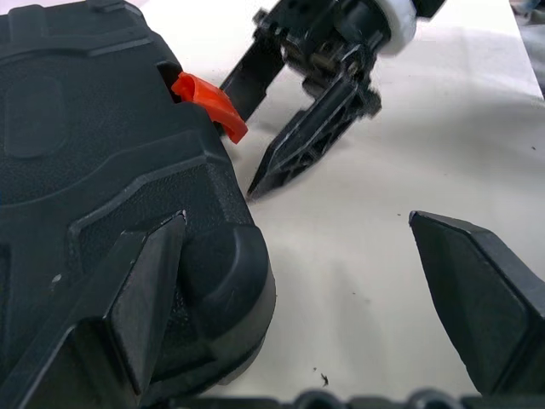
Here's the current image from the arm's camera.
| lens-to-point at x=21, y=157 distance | 122 mm |
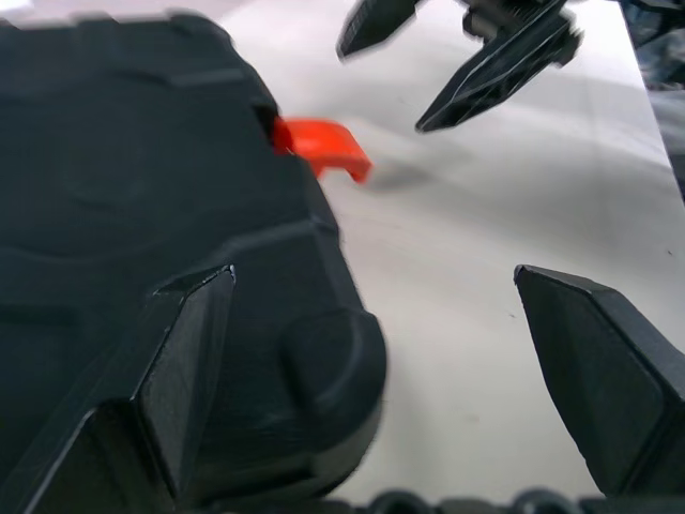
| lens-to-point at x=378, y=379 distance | 99 mm |
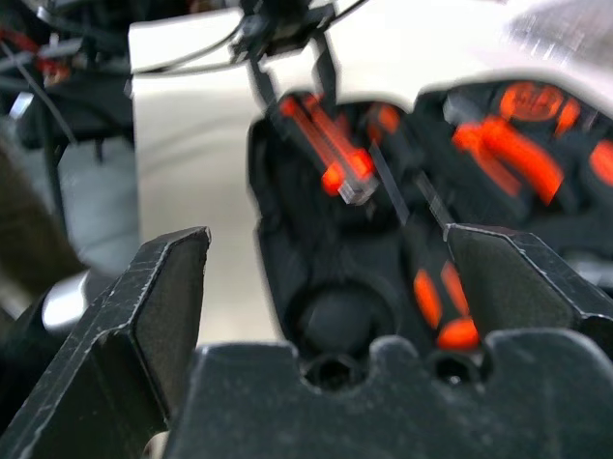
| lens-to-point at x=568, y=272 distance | 65 mm |
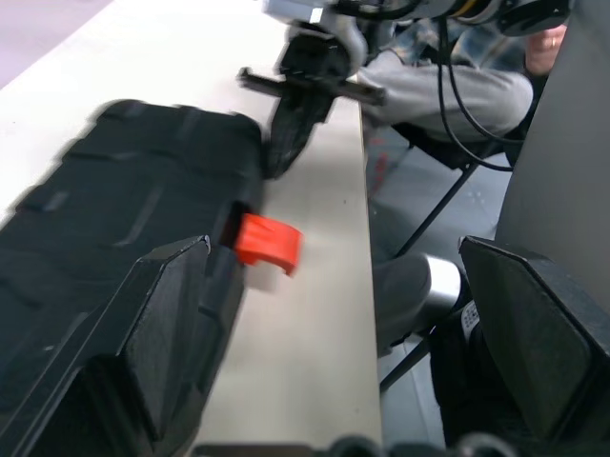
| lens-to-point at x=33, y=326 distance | 171 mm |
